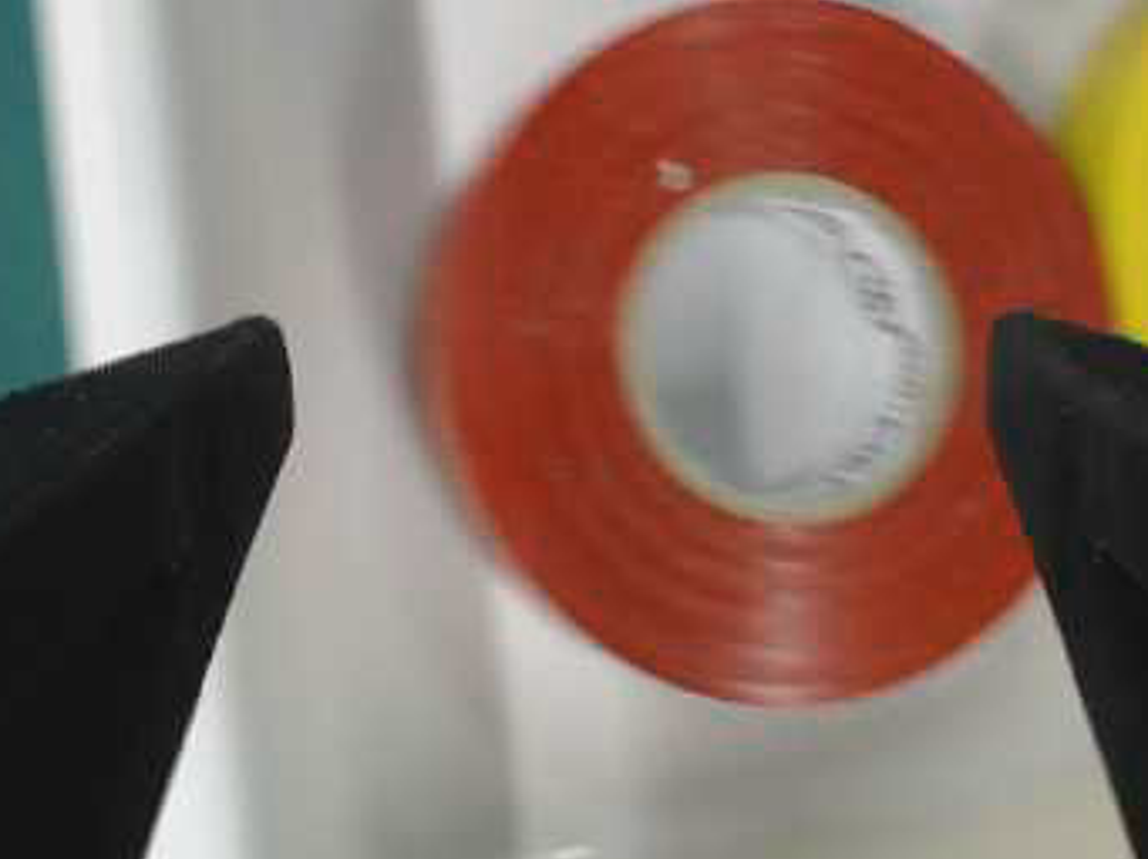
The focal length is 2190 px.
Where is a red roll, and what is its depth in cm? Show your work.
Pixel: (755, 345)
Edges: (660, 673), (847, 5)
Size in pixels = sqrt((847 - 660)^2 + (673 - 5)^2) = 694 px
Physical size ≈ 7.2 cm
Depth = focal length * physical size / size in pixels = 2190 * 7.2 / 694 = 22.7 cm
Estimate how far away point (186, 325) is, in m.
0.19
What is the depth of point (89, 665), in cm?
13.0
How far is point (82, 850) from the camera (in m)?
0.12
